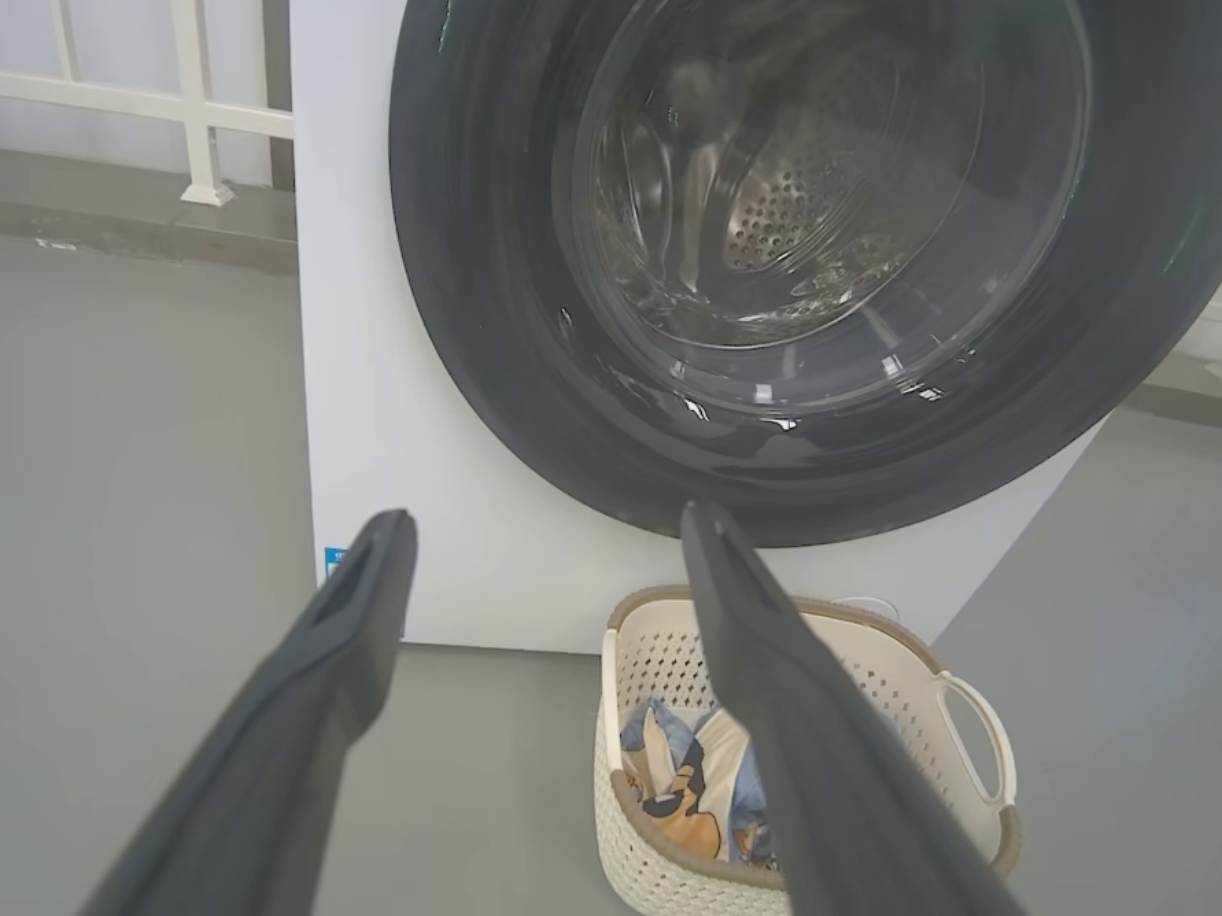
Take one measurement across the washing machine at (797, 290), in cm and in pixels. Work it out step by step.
Real size ~ 53.3 cm
Opposite edges: (301, 290), (1213, 290)
Size in pixels = 1213 - 301 = 912 px
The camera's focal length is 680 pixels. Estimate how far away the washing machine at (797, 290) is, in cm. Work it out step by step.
Distance = focal length * real size / size in pixels = 680 * 53.3 / 912 = 39.7 cm
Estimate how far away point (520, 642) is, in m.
0.61
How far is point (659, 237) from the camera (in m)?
0.44
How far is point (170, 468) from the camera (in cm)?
73.9
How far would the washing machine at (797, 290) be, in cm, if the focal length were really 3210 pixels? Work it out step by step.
Distance = focal length * real size / size in pixels = 3210 * 53.3 / 912 = 187.6 cm
